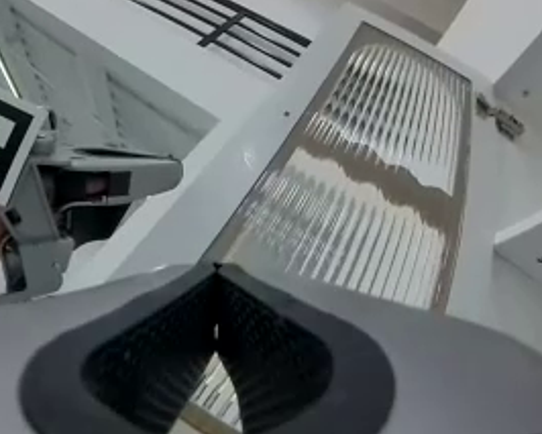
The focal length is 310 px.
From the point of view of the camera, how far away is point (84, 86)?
2528 mm

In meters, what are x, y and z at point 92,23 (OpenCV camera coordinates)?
(-1.322, -1.363, 1.706)

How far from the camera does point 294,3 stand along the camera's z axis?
2.740 meters

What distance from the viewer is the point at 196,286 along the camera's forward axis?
0.099 meters

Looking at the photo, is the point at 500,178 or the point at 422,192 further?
the point at 500,178

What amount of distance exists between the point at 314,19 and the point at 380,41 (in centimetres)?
290.9

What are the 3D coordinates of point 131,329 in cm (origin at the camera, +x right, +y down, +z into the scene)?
(-3.2, 2.8, 7.2)

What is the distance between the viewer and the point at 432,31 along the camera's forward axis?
9.393 feet

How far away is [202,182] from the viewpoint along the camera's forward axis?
0.272 metres

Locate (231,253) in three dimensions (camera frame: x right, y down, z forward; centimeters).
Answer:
(-3.2, 3.1, 25.9)

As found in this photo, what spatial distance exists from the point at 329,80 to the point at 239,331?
34.1 cm

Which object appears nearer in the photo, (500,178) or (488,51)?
(500,178)

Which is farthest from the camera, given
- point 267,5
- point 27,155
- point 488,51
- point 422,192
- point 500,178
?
point 267,5

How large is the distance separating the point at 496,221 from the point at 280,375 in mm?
361

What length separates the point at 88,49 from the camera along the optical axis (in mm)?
1812

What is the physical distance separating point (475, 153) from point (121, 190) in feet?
1.369

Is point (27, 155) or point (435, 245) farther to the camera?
point (435, 245)

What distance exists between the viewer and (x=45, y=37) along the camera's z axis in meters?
2.246

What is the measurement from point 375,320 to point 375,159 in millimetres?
282

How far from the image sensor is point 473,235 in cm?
32.4

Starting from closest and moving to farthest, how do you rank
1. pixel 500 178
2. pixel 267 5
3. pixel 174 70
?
pixel 500 178, pixel 174 70, pixel 267 5

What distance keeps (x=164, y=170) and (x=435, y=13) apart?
13.762ft

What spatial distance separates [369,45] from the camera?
1.363 feet
